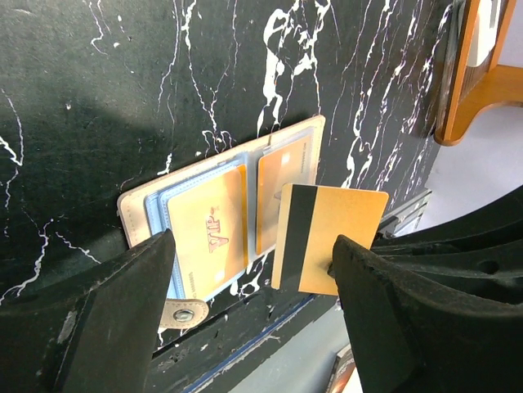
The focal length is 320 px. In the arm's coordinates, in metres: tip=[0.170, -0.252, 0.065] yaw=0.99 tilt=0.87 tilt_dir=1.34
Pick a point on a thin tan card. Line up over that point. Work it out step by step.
Thin tan card: pixel (207, 214)
Spot straight below the gripper: (194, 203)
Error right in the picture ≈ 0.008 m
Error up in the picture ≈ -0.012 m
Picture right, in the arm's axes = (cos(yaw), sin(yaw)) = (cos(0.99), sin(0.99)) = (0.549, 0.836)
Picture up, in the arm's axes = (-sin(yaw), cos(yaw)) = (-0.836, 0.549)
Move = error right × picture right + error up × picture up = 0.008 × (0.549, 0.836) + (-0.012) × (-0.836, 0.549) = (0.014, 0.000) m
New position = tip + move = (0.170, -0.252) + (0.014, 0.000) = (0.184, -0.252) m
Length of the move = √(0.014² + 0.000²) = 0.014 m
Lined up before the move (within 0.02 m)? 0.014 < 0.02, so yes
